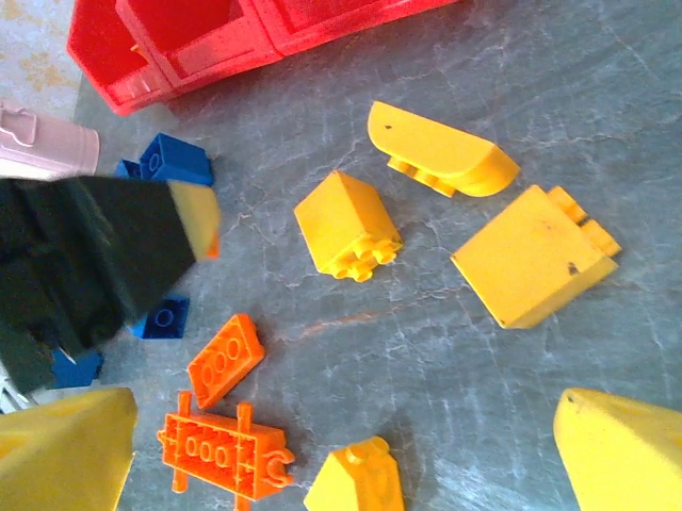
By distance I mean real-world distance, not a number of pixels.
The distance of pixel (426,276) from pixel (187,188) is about 4 inches.
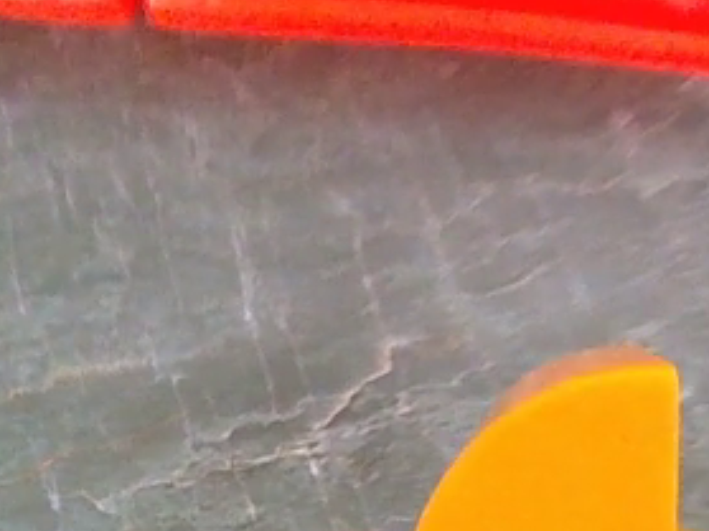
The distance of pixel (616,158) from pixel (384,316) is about 2 inches.
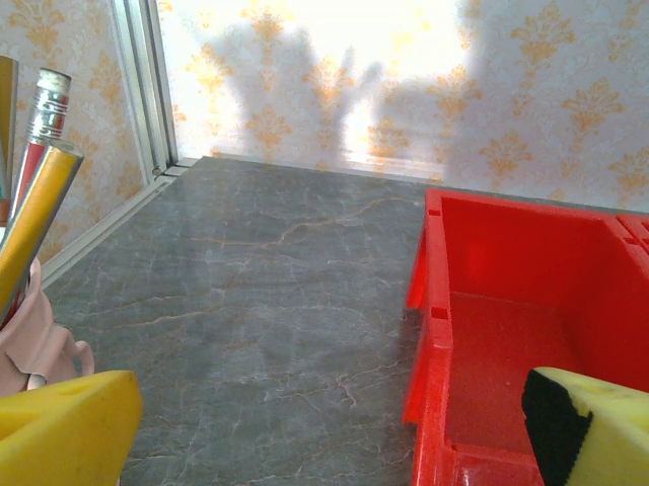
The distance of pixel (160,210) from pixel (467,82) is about 14 inches.
